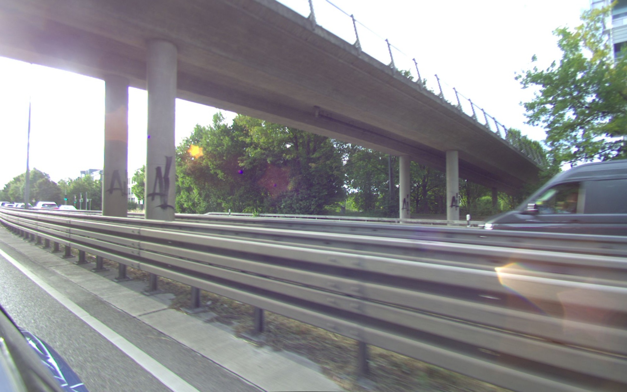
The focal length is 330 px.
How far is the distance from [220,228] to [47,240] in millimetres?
7356

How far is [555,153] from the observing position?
20.9 meters

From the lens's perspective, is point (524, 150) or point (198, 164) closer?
point (524, 150)

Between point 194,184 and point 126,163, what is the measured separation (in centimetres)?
3130

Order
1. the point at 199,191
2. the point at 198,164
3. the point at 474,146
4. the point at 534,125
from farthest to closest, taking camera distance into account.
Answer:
the point at 199,191
the point at 198,164
the point at 534,125
the point at 474,146

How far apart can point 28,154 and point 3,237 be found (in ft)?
22.0

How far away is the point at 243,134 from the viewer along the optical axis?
27.4 metres

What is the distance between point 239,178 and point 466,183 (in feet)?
77.7

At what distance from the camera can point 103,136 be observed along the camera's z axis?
8779 mm

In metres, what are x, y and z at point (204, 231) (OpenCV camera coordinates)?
(-2.52, 0.86, 7.91)

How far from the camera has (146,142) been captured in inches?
271

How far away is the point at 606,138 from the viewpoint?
18723 mm

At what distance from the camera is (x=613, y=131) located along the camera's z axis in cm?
1821

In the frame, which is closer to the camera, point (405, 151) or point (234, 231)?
point (234, 231)

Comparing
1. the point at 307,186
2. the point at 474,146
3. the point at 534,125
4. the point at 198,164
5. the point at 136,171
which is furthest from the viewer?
the point at 136,171

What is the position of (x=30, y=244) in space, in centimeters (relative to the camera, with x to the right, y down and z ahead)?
(-1005, 173, 1177)

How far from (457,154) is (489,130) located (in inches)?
73.3

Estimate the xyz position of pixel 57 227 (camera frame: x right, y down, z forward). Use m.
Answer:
(-6.43, 0.81, 8.35)

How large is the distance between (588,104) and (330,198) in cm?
1653

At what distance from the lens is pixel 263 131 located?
22.1m

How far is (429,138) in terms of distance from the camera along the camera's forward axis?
50.6ft

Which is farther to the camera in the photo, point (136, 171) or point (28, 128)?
point (136, 171)

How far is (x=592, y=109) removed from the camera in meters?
19.8
